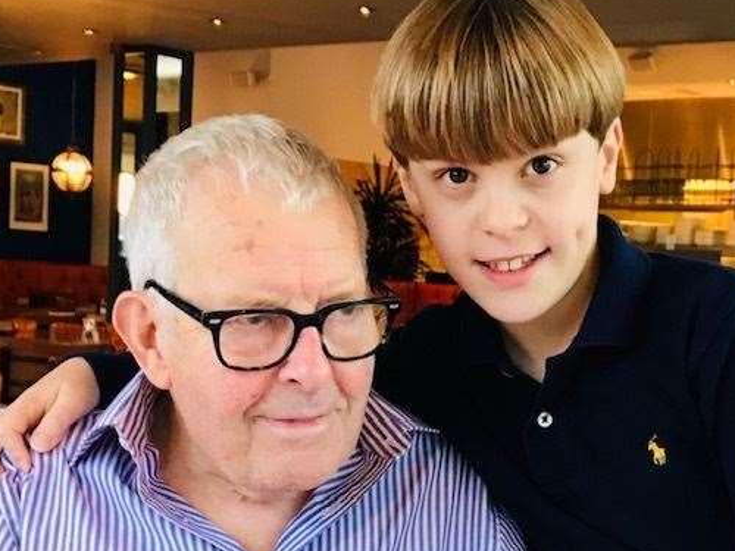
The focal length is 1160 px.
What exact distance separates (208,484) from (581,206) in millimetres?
571

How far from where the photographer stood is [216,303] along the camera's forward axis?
4.23 ft

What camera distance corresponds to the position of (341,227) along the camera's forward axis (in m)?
1.35

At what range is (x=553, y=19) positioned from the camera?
1.30 metres

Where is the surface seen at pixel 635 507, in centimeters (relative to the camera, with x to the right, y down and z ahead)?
(31, 27, 134)

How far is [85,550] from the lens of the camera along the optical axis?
4.53 feet

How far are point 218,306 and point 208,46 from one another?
9.49m

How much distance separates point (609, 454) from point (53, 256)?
1360cm

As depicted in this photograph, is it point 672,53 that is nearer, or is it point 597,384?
point 597,384

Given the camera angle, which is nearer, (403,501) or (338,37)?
(403,501)

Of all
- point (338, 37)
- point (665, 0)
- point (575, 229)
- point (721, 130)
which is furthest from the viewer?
point (721, 130)

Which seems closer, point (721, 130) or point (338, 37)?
point (338, 37)

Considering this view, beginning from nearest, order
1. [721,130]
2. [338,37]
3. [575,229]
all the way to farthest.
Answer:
1. [575,229]
2. [338,37]
3. [721,130]

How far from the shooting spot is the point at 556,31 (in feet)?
4.26

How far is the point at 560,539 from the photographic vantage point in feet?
4.59

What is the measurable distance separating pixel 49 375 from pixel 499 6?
789 mm

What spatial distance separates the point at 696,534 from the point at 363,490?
0.40 meters

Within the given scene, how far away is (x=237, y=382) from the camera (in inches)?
50.2

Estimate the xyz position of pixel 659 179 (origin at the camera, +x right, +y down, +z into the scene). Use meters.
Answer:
(2.97, -0.97, 11.80)

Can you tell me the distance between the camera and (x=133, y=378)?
5.15 feet

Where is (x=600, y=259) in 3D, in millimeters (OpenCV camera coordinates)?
(291, -20, 1449)

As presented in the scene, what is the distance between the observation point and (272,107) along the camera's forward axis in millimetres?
12314

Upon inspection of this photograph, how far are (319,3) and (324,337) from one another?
7215 millimetres
